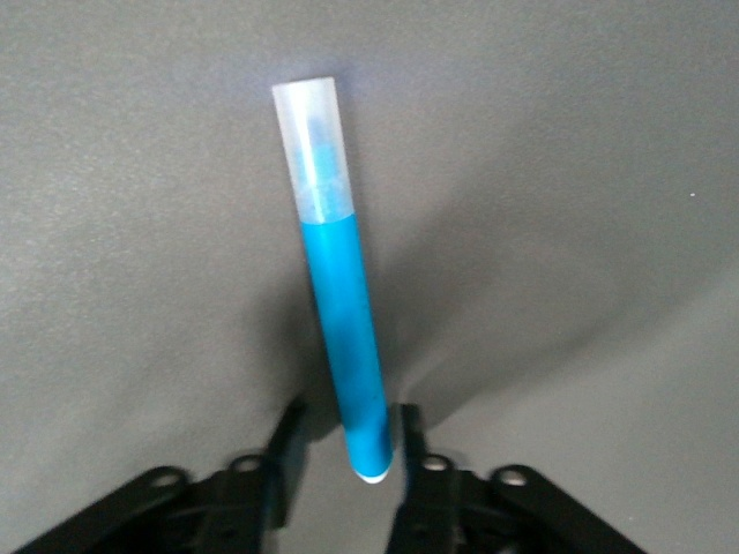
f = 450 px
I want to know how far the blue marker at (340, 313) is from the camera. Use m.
Maybe 0.13 m.
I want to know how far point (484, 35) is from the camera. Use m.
Maybe 0.12 m.
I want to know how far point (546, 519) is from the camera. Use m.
Maybe 0.09 m.
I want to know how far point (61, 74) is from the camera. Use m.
Maybe 0.11 m.
